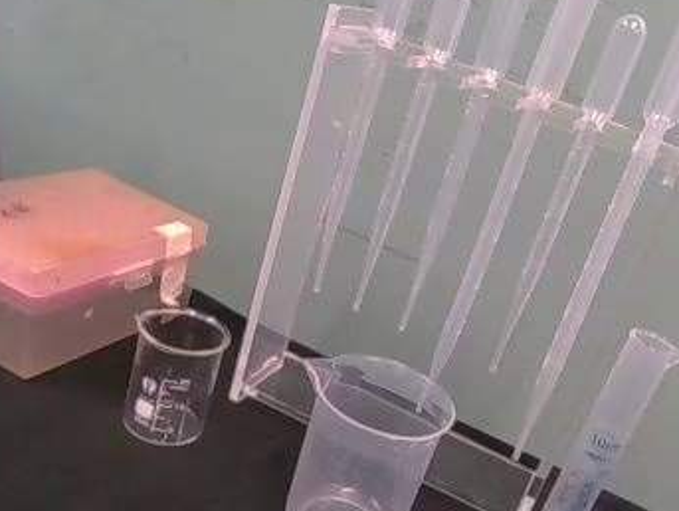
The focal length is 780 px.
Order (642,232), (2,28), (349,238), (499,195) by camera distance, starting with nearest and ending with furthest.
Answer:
(499,195)
(642,232)
(349,238)
(2,28)

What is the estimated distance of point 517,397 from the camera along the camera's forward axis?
0.662m

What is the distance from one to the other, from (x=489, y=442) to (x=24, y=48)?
643 millimetres

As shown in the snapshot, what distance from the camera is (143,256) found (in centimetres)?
39.5

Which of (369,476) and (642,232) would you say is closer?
(369,476)

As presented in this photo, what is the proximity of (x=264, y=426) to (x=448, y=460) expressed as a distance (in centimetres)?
9.2

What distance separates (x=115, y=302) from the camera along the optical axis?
15.29 inches

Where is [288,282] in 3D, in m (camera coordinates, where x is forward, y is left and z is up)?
(0.380, 0.024, -0.013)

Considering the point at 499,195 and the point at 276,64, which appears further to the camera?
the point at 276,64

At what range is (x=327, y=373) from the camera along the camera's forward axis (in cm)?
31.1

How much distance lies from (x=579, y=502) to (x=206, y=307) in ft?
0.839

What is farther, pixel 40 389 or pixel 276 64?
pixel 276 64

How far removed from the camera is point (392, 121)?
672 millimetres

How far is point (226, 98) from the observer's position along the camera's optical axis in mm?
737

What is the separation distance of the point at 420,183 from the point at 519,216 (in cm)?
9.1

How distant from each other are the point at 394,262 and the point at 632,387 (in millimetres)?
434

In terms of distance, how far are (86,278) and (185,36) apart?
1.410 feet

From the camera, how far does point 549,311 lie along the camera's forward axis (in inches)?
25.00

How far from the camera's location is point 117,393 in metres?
0.370

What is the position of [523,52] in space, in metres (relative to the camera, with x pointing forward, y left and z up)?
(0.611, -0.144, 0.157)

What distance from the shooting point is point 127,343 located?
0.408 meters

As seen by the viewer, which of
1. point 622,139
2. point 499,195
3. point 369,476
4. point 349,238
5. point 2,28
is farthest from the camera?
point 2,28

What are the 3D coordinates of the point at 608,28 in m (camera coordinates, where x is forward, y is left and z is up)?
(0.581, -0.202, 0.170)
